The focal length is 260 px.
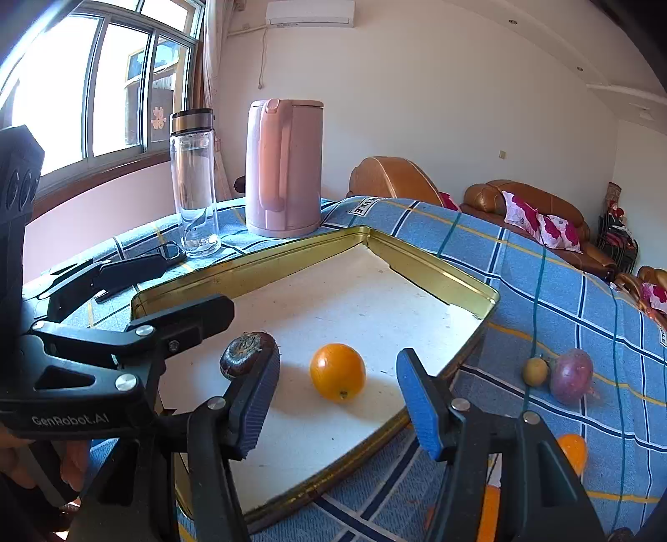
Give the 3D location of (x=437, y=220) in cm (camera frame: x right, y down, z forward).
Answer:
(15.8, -10.4, 37.1)

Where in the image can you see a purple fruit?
(571, 375)

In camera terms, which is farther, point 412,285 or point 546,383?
point 412,285

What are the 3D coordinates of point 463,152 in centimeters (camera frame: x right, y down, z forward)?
(127.6, -135.7, 209.2)

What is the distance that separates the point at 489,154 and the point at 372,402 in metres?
2.87

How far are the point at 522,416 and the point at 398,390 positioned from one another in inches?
4.57

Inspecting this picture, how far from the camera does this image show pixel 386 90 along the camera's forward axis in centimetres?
180.7

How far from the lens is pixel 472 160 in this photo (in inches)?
83.77

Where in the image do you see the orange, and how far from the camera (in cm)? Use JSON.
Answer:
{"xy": [337, 371], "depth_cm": 15.0}

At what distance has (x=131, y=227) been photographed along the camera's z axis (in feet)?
3.52

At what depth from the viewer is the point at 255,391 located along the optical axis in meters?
0.08

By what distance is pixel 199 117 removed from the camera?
0.24 m

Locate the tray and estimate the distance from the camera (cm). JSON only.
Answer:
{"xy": [437, 271], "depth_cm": 26.2}

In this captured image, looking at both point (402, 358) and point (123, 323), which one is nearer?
point (402, 358)

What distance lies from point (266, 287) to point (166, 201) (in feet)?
5.08

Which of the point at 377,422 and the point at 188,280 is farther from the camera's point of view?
the point at 188,280

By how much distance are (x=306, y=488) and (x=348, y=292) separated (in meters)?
0.20

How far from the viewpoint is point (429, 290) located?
0.28 m

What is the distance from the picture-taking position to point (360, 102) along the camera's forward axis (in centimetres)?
188.6

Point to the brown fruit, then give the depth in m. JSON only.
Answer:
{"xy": [246, 354], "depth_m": 0.157}

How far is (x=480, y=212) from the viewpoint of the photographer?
6.779 ft
